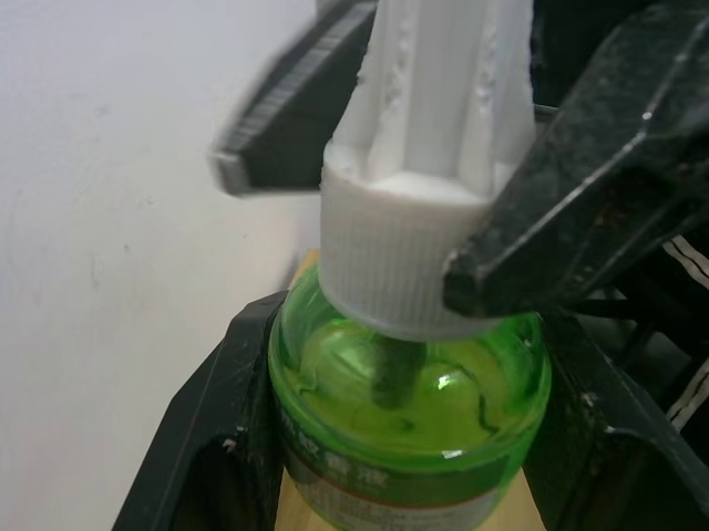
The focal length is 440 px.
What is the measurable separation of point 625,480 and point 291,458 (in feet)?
0.15

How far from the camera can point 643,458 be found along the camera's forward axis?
2.16 inches

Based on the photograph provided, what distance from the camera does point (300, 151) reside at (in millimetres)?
65

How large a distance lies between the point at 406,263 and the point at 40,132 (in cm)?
25.6

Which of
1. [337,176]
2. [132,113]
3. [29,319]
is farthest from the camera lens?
[132,113]

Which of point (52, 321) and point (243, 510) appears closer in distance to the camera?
point (243, 510)

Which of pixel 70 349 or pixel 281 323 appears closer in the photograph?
pixel 281 323

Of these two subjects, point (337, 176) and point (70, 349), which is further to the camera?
point (70, 349)

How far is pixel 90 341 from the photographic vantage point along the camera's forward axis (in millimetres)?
268

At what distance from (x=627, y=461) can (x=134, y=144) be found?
0.33 meters

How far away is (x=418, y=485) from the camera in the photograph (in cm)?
5.7

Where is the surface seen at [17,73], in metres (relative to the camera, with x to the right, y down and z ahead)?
(-0.166, -0.094, 0.215)

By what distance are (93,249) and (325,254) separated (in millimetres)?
263

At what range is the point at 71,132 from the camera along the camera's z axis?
249 mm

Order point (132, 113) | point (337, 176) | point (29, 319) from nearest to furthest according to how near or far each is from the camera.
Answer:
point (337, 176), point (29, 319), point (132, 113)

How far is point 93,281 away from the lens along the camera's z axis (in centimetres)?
26.9

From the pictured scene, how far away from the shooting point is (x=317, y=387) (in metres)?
0.06

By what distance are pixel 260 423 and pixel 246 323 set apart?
0.057 feet

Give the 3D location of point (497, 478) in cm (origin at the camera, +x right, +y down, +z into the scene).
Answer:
(2.0, 3.0, 6.2)

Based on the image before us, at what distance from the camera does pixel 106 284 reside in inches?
11.04

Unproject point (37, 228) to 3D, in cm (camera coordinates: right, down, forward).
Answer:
(-16.6, -1.9, 22.8)

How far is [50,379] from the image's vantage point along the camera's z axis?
0.24 metres

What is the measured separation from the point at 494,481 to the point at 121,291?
0.29 meters
